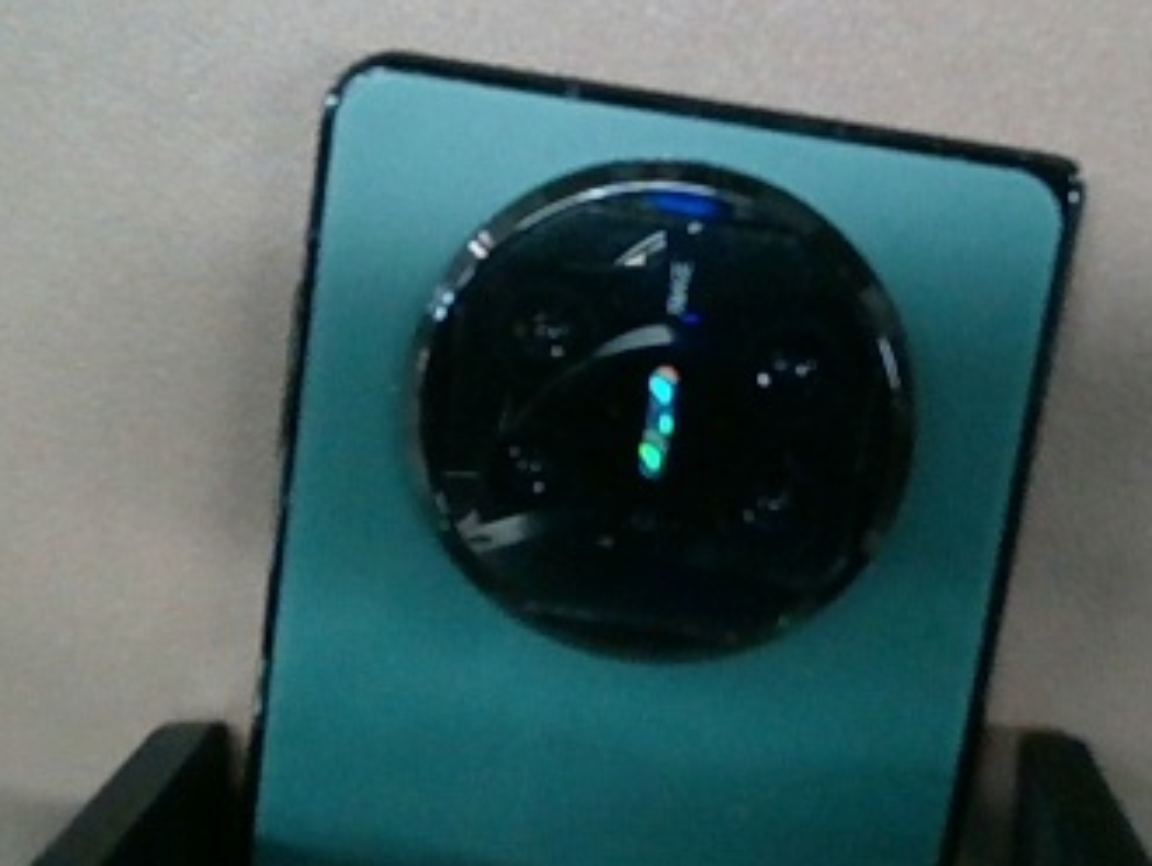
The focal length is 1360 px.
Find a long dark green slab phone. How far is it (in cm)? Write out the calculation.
Pixel: (665, 396)
Opposite edges: (276, 576), (984, 682)
Span in pixels = √((984 - 276)² + (682 - 576)²) = 716 px
True span ≈ 6.9 cm
Depth = focal length · true span / span in pixels = 1360 · 6.9 / 716 = 13.1 cm
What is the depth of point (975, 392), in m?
0.126
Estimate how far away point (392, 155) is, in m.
0.124
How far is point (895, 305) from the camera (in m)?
0.125
